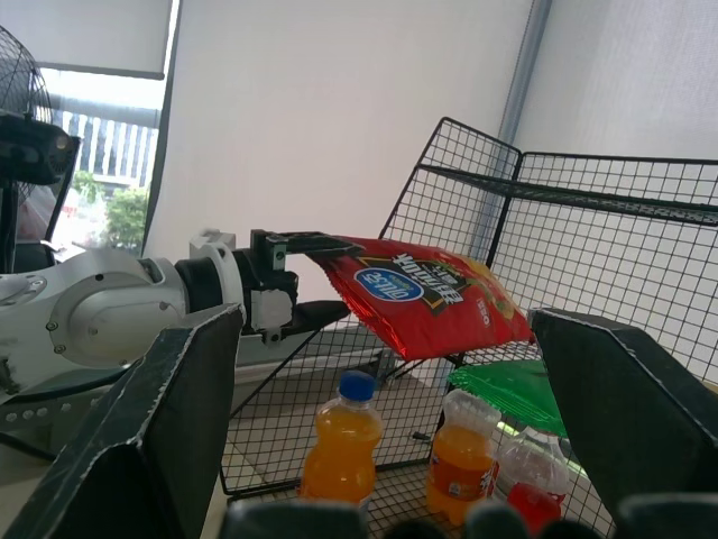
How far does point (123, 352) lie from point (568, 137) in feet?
2.52

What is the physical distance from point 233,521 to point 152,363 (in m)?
0.03

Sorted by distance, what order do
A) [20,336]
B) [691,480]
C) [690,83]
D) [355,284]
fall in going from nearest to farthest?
[691,480], [20,336], [355,284], [690,83]

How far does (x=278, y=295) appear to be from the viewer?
30.0cm

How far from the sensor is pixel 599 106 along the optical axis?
732 mm

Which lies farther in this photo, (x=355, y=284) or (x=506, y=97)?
(x=506, y=97)

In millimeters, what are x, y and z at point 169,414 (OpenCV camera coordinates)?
(-27, 21, 64)

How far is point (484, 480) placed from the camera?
1.331 ft

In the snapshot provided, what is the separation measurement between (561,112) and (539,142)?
5.9 centimetres

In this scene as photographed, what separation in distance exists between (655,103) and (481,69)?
29.1cm

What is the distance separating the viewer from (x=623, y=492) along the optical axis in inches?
2.78

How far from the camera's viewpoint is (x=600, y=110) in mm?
730

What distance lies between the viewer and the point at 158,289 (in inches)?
10.14

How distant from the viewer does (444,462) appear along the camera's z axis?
0.41 metres

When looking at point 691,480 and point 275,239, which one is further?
point 275,239

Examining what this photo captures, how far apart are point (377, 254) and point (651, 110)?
59.4 centimetres

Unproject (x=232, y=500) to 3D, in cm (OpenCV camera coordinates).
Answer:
(-11.1, 20.9, 40.6)

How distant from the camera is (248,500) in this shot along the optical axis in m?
0.41

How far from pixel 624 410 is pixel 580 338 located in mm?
16

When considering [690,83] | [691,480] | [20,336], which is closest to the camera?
[691,480]

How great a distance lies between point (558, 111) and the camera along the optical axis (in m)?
0.78

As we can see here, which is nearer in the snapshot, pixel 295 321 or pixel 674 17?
pixel 295 321

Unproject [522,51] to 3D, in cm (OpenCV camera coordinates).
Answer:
(30.8, -40.5, 80.7)
